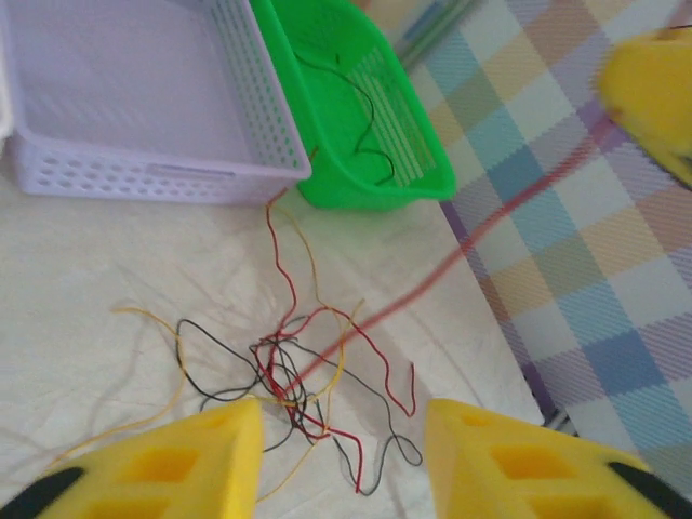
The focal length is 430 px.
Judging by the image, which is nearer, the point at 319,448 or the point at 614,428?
the point at 319,448

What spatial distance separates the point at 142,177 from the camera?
1.171 ft

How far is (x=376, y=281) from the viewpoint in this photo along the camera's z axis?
0.565 meters

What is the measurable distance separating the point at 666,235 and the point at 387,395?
0.486 metres

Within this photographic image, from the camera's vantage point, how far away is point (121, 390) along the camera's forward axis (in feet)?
1.038

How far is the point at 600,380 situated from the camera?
693 millimetres

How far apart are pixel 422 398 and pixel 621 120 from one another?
0.428m

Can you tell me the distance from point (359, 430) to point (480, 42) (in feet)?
2.352

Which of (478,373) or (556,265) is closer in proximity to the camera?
(478,373)

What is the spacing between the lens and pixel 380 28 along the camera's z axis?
783 millimetres

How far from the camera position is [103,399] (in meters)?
0.307

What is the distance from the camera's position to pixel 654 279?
2.076ft

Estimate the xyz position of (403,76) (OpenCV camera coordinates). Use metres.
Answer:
(0.104, -0.300, 0.686)

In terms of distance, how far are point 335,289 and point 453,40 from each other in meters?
0.598

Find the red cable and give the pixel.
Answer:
[488, 223]

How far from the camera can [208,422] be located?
3.14 inches

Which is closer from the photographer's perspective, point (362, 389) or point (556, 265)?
point (362, 389)

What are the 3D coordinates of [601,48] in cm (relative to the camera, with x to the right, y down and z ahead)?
(40.7, -33.1, 65.4)
